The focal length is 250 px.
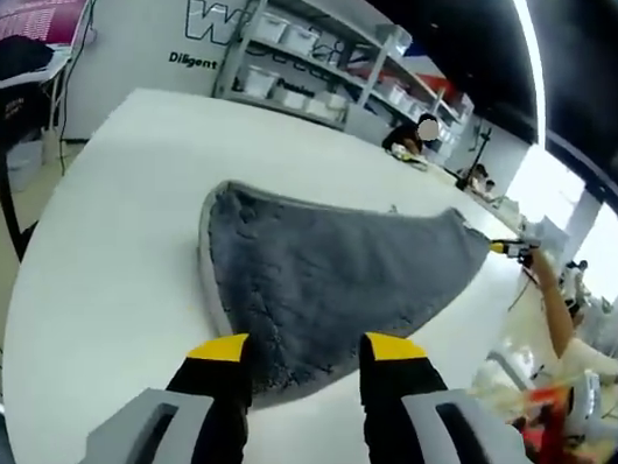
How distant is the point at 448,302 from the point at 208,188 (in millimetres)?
314

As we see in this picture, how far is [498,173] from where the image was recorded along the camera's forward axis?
4514 millimetres

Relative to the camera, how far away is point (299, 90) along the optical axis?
2.702m

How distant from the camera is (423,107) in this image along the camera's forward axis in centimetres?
315.9

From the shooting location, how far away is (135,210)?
18.2cm

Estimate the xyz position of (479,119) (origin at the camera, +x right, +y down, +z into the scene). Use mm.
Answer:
(4206, -2721, 4524)

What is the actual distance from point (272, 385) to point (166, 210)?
0.175m

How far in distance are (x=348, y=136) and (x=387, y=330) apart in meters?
1.310

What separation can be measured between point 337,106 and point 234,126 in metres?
2.281

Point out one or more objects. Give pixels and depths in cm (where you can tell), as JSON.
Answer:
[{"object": "worktop", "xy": [102, 274], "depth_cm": 11.8}, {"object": "towel stand shelves", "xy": [310, 48]}]

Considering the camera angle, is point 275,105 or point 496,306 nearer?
point 496,306

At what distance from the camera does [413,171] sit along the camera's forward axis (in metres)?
1.201

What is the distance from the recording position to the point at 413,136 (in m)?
2.216

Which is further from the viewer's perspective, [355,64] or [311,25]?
[355,64]

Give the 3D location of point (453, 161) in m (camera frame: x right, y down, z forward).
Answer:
(3.179, -1.534, 4.628)

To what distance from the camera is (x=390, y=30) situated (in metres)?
2.143

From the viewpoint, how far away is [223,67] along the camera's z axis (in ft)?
6.802

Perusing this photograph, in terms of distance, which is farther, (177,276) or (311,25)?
(311,25)
